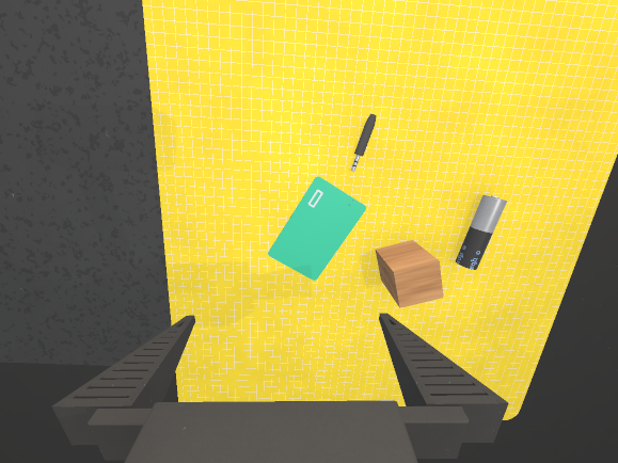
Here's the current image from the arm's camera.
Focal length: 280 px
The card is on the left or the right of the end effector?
right
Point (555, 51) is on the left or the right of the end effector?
right
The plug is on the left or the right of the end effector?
right
